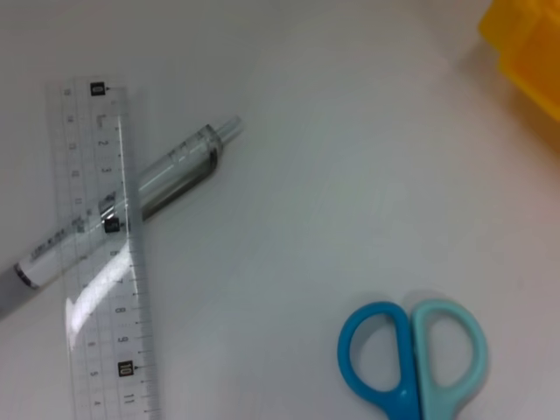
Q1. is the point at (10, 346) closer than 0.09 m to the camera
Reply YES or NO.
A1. NO.

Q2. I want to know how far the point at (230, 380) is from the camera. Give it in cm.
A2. The camera is 18.7 cm from the point at (230, 380).

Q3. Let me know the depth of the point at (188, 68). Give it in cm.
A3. About 21.2 cm from the camera.

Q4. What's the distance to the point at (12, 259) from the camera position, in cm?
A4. About 19.5 cm from the camera.

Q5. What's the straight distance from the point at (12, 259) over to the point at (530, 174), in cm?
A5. It's about 19.6 cm.

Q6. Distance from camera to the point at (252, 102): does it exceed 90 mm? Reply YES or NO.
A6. YES.

